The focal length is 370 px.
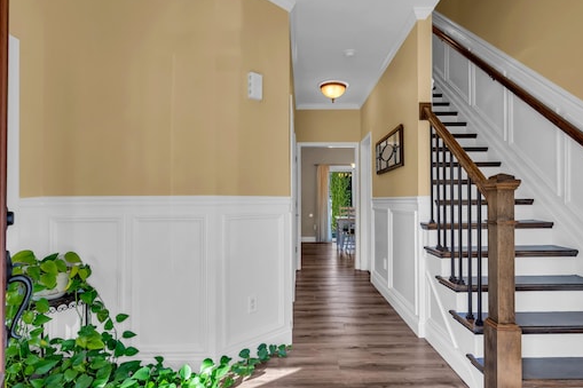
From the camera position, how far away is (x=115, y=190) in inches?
93.7

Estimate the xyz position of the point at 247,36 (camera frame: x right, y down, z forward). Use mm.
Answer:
(-295, -1085, 2558)

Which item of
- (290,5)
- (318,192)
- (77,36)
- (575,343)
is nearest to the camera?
(575,343)

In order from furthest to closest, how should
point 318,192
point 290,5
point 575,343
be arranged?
point 318,192
point 290,5
point 575,343

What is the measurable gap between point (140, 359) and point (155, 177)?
1144 millimetres

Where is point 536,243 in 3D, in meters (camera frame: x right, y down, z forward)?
(1.81, 0.36, 2.67)

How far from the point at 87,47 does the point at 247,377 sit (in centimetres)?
229

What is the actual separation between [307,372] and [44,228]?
1.88 metres

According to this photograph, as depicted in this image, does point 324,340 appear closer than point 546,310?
No

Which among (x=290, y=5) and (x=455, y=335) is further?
(x=290, y=5)

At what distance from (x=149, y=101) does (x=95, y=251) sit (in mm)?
1003

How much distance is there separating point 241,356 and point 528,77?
3.00 m

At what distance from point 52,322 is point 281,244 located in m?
1.52

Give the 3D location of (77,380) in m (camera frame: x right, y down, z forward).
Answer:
(-1.10, 0.96, 1.95)

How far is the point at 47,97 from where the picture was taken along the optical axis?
2.37 metres

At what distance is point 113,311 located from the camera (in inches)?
93.7

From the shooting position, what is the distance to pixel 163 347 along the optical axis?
2368 millimetres

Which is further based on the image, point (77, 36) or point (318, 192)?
point (318, 192)

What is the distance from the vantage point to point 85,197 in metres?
2.38

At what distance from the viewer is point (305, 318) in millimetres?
3365

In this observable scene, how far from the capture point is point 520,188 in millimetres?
2977

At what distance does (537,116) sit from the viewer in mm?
2766

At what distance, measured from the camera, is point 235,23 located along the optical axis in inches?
97.1
